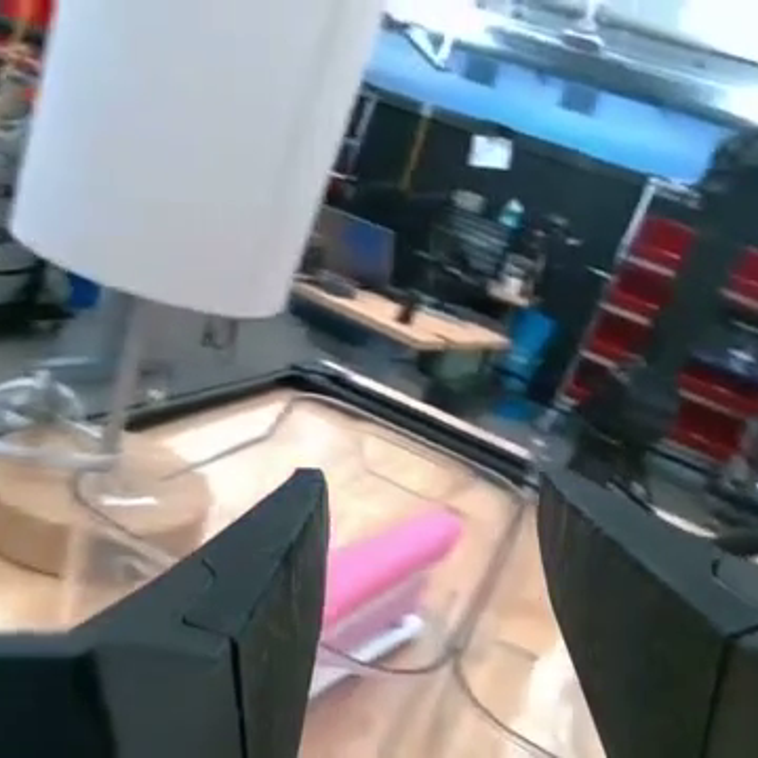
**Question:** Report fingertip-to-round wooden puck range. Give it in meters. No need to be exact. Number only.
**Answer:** 0.34

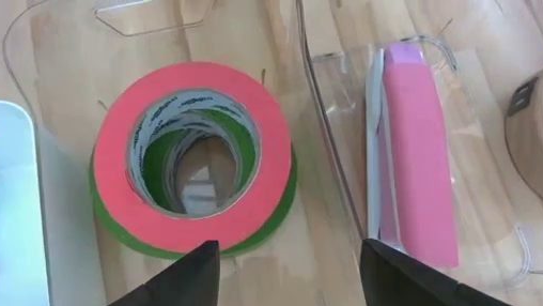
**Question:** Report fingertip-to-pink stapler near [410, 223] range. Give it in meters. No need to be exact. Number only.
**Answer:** 0.13

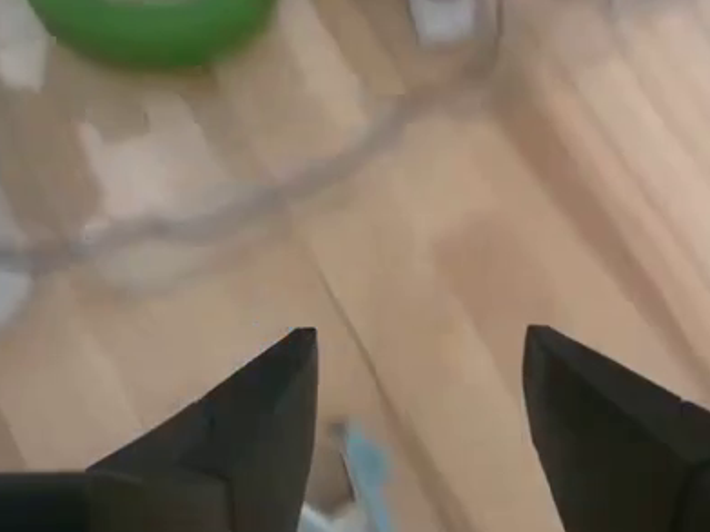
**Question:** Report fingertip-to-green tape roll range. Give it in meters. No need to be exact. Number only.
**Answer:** 0.20

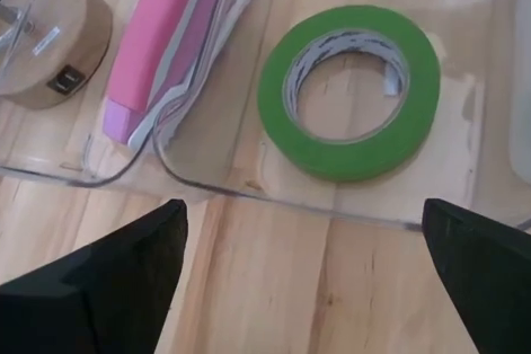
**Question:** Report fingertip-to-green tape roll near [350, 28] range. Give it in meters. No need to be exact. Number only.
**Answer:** 0.18

